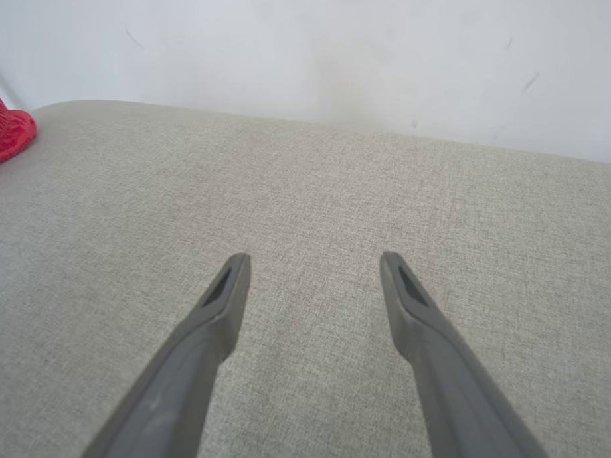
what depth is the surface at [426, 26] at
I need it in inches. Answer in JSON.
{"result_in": 13.1}
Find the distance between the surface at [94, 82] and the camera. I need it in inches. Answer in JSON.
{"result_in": 24.0}
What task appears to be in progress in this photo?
No specific task is evident, as the open gripper is holding nothing.
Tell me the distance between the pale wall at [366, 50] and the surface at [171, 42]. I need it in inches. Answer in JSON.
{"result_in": 11.6}
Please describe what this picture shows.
Two dark gripper fingers extend over a mostly bare, greyish-beige fabric-like surface in front of a whitish wall, with part of a red object visible at the left edge.
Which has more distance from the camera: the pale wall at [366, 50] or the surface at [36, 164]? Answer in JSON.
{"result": "pale wall at [366, 50]"}
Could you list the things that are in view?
A greyish-beige surface, a whitish wall, a partly visible red object and two dark gripper fingers are in view.
